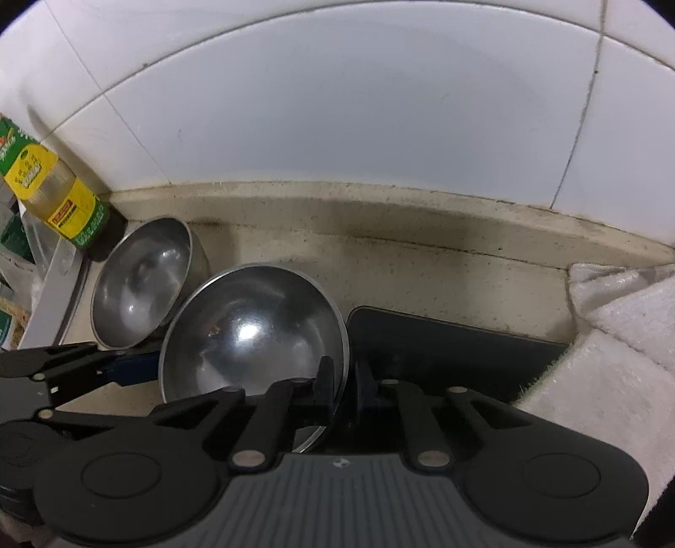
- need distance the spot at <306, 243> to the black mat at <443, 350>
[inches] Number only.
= 5.2
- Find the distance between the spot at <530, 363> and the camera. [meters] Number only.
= 0.163
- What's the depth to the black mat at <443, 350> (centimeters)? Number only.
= 18.1
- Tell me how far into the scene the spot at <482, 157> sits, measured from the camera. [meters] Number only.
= 0.154
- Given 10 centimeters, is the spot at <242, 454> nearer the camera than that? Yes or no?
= Yes
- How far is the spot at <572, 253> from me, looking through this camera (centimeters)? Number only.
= 17.1
